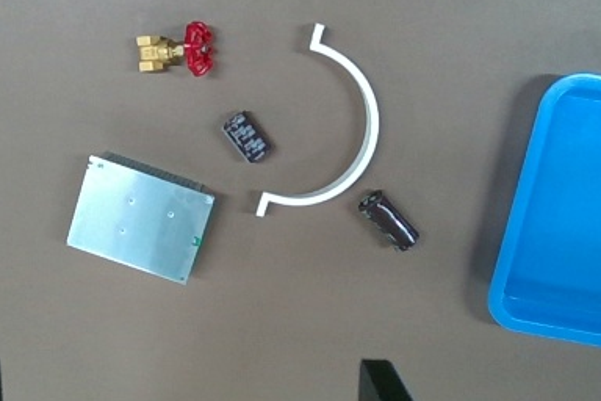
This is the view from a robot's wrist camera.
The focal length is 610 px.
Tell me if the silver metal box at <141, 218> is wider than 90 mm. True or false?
True.
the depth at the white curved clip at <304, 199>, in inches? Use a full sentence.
The distance from the camera to the white curved clip at <304, 199> is 23.9 in.
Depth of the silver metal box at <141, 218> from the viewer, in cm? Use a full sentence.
The depth of the silver metal box at <141, 218> is 60.9 cm.
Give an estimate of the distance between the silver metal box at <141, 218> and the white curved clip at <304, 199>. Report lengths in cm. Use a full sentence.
The actual distance between the silver metal box at <141, 218> and the white curved clip at <304, 199> is close to 16.4 cm.
